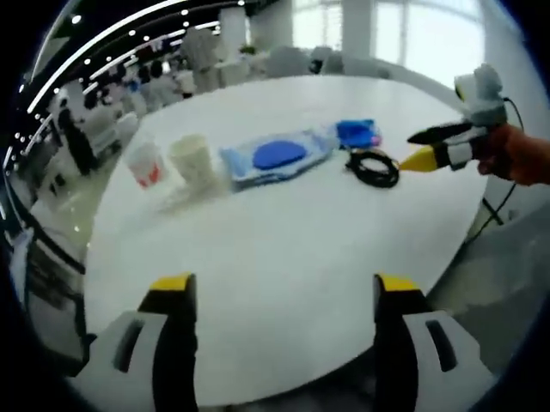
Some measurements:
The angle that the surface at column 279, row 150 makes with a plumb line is 88 deg.
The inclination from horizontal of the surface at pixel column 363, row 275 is 0 deg.
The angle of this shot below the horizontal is 50 deg.
